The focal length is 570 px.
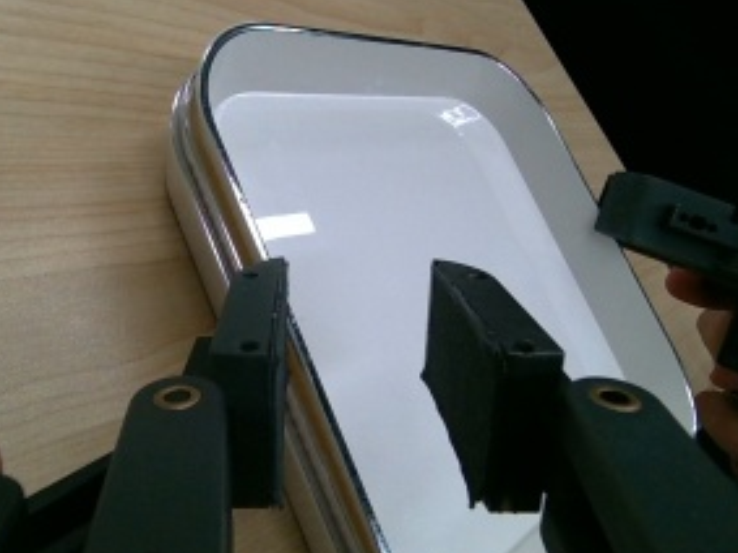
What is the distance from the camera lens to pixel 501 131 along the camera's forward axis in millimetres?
230

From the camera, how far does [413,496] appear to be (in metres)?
0.133

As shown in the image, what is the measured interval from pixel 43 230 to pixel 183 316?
37 mm

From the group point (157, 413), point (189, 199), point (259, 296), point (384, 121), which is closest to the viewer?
point (157, 413)

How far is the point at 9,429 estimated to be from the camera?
0.097 metres

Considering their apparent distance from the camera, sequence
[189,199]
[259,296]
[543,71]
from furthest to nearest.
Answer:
[543,71] → [189,199] → [259,296]

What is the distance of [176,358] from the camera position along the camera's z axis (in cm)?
12.6

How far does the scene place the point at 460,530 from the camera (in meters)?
0.138

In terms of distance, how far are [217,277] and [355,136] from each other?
0.086 metres

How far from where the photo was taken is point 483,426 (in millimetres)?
74

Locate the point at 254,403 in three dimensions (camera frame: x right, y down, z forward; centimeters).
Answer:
(-1.5, 1.6, 7.0)

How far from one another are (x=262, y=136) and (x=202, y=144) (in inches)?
2.36

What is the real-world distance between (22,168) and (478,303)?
104mm

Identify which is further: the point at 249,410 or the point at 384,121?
the point at 384,121

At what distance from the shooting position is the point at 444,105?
22.4cm

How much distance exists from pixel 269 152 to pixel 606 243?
0.435ft

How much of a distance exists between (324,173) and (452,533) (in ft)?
0.343

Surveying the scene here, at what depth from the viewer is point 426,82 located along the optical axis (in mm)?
213

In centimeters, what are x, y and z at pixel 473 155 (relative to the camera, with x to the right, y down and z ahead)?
(3.9, -4.6, 22.0)

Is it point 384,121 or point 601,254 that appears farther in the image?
point 601,254

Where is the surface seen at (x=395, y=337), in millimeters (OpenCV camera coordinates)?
(7, 17, 162)

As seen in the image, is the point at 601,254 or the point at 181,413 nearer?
the point at 181,413

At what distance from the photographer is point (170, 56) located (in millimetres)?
167
